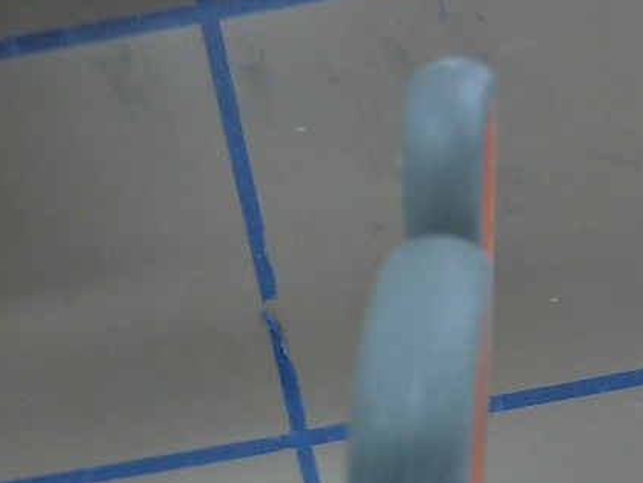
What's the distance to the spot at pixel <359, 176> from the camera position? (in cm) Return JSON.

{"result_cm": 38.8}

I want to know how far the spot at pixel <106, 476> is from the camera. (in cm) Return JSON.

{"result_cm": 42.3}

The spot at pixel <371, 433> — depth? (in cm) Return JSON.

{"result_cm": 11.8}

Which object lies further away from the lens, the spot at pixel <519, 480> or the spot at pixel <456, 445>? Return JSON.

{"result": "spot at pixel <519, 480>"}

